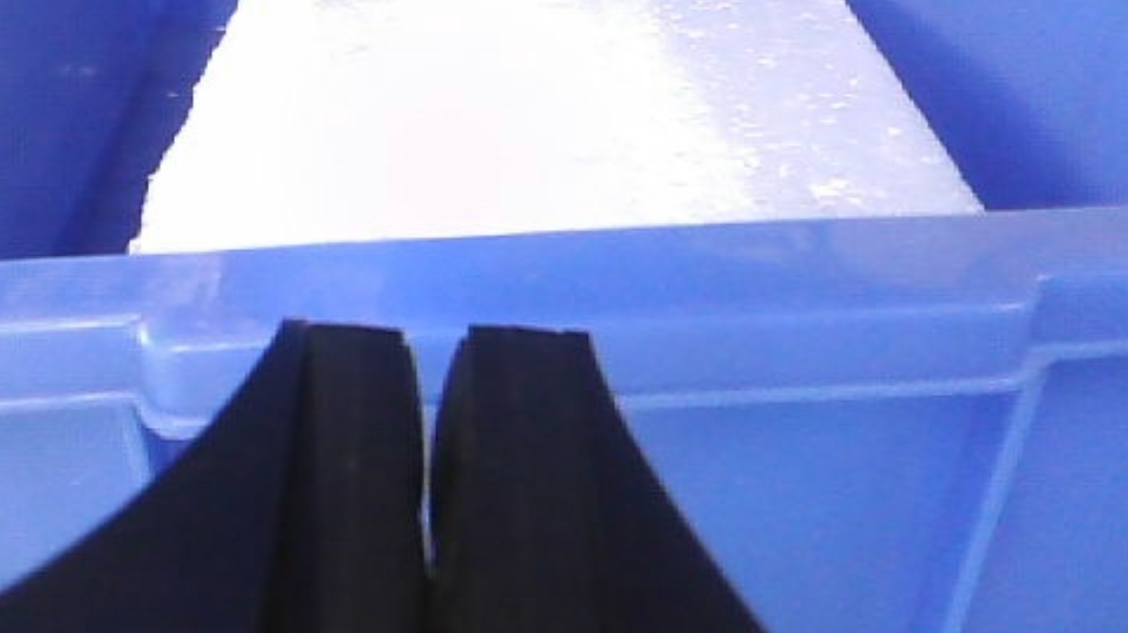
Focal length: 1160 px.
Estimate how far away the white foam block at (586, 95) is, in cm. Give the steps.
Physical size ≈ 24.1 cm
Edge pixels: (187, 115), (897, 80)
Size in the image = √((897 − 187)² + (115 − 80)²) = 711 px
Distance = focal length × physical size ÷ size in the image = 1160 × 24.1 ÷ 711 = 39.3 cm
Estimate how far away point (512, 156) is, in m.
0.367
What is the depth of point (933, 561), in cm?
21.5
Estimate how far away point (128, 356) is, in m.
0.174
